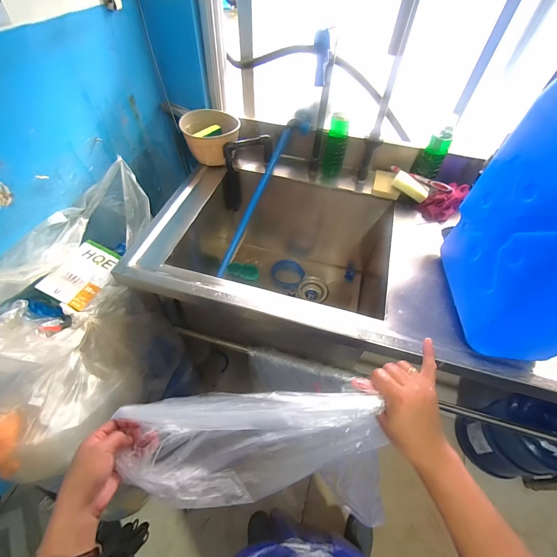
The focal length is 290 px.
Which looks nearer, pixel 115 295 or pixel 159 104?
pixel 115 295

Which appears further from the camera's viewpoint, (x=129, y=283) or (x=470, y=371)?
(x=129, y=283)

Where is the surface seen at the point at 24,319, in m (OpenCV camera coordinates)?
(-0.540, 0.086, 0.619)

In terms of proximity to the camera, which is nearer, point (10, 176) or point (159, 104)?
point (10, 176)

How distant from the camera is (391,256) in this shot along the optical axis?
2.345 feet

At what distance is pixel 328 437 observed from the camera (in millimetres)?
428

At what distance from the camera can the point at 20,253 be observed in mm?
628

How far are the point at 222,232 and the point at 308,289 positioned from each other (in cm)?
41.9

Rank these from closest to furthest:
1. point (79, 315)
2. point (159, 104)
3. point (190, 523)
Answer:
1. point (79, 315)
2. point (159, 104)
3. point (190, 523)

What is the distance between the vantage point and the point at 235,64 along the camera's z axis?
0.93 metres

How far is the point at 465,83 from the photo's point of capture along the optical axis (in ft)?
2.57

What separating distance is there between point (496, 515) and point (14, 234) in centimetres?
92.0

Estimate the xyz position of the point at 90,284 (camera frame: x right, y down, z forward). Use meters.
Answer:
(-0.445, 0.014, 0.686)

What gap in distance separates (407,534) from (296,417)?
1050 mm

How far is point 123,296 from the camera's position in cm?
70.7

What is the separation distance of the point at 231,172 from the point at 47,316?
62.2 centimetres

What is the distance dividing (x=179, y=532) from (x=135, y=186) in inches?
45.88

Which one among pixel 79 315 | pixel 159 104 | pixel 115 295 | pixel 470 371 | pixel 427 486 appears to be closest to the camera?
pixel 427 486

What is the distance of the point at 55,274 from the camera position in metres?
0.69

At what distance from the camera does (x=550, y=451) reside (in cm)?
90.8

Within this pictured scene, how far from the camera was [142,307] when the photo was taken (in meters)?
0.75

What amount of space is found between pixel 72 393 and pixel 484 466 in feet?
4.70

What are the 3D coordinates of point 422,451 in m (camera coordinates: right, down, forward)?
(0.165, 0.198, 0.333)
